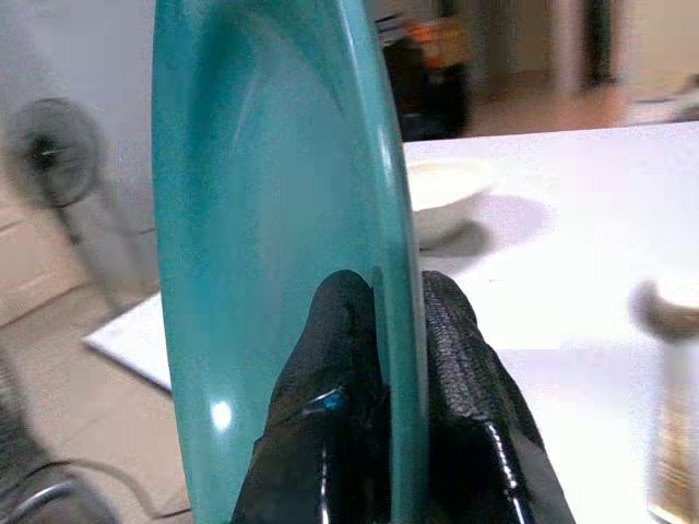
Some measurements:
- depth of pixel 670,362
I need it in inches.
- 11.0 inches
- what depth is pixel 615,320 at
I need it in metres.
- 0.328 metres
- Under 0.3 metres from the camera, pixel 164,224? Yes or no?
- yes
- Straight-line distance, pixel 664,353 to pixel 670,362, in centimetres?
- 1.0 centimetres
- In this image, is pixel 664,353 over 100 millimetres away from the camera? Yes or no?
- yes
